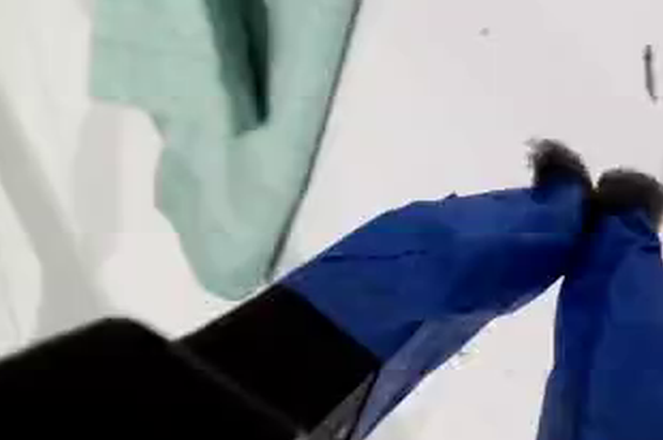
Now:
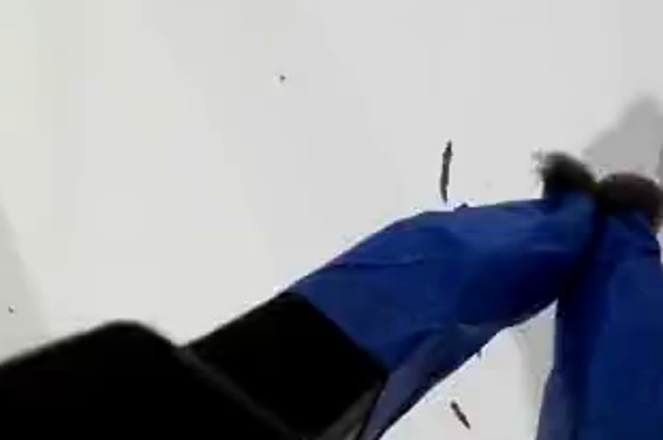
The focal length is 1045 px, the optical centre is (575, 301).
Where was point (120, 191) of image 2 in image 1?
[370, 153]
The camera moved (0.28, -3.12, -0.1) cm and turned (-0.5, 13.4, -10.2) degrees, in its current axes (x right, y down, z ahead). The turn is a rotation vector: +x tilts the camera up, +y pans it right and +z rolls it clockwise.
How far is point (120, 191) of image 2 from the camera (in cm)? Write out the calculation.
Match in image 1: (370, 153)
Lens distortion: small
Without the rotation = (370, 153) rotated by (0.5, -13.4, 10.2) degrees = (134, 73)
Shift in y = 73 - 191 = -118 px
Pixels from centre = 73 - 301 = -228 px
Depth = (focal length * move down - pixels from centre * move ahead) / shift = (1045 * (-3.12) - (-228) * (-0.1)) / (-118) = (-3260.4 - 22.8) / (-118) = -3283.2 / (-118) = 27.8 cm
